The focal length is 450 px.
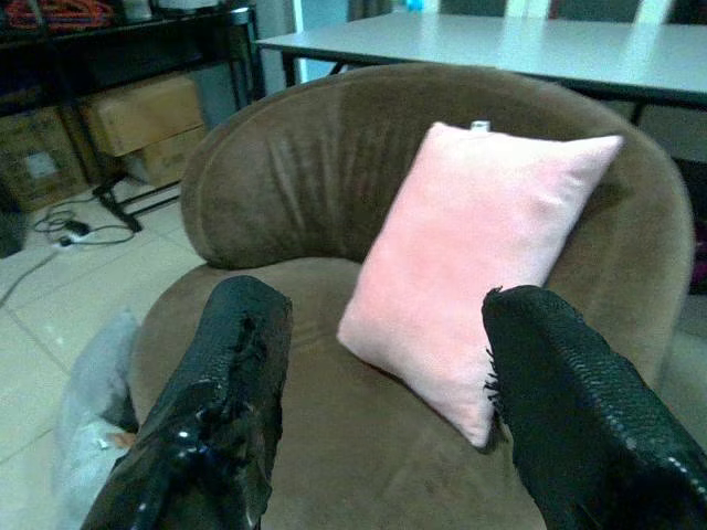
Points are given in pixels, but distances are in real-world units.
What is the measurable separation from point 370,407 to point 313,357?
4.93 inches

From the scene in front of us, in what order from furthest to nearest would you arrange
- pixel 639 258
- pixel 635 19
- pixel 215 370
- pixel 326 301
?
pixel 635 19 → pixel 326 301 → pixel 639 258 → pixel 215 370

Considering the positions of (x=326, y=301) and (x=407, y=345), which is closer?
(x=407, y=345)

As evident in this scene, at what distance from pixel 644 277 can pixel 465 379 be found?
8.84 inches

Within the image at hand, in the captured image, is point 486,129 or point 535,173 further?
point 486,129

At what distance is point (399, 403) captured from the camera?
0.620 m

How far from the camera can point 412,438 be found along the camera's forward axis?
1.897 ft

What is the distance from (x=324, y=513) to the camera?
508 mm

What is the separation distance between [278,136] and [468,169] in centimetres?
42.4

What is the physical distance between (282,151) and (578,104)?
0.516 meters

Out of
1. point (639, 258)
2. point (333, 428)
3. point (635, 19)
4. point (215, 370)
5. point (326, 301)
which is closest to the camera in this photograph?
point (215, 370)

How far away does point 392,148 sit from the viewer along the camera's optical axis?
2.696ft

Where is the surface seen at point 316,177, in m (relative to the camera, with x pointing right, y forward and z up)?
(-0.078, 0.883, 0.167)

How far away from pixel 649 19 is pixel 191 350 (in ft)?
5.056

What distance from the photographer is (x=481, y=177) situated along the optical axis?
0.570 metres

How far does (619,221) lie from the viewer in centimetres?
52.6

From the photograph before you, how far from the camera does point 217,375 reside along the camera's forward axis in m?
0.061

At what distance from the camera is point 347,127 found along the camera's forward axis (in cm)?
85.8

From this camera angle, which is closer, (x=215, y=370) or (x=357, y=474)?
(x=215, y=370)

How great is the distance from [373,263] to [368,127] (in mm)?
317

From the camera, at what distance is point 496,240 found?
53.6cm

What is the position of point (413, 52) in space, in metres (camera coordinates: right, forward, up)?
(0.125, 0.972, 0.456)

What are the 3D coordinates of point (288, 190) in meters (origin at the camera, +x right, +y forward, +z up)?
(-0.133, 0.886, 0.141)
